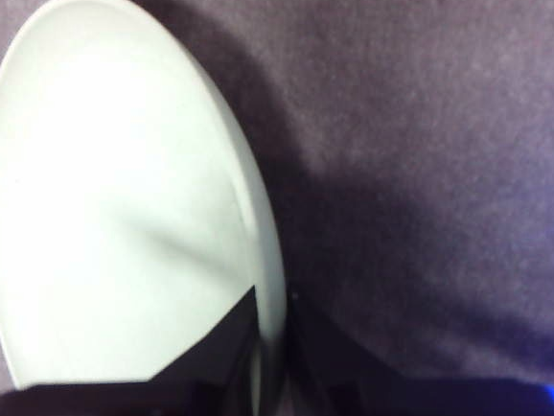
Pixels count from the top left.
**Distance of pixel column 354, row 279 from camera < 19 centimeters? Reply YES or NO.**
YES.

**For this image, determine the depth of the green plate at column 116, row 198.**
I'd say 18.3 centimeters.

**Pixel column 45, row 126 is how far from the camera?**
The depth is 19.6 centimeters.

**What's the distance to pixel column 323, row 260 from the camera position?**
It's roughly 13.6 centimeters from the lens.

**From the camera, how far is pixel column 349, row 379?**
Approximately 7.8 centimeters.

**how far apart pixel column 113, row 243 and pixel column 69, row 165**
Somewhere around 4.2 centimeters.

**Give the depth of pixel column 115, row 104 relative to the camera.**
It's roughly 17.0 centimeters from the lens.

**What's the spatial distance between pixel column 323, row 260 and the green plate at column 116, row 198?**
Approximately 9.7 centimeters.

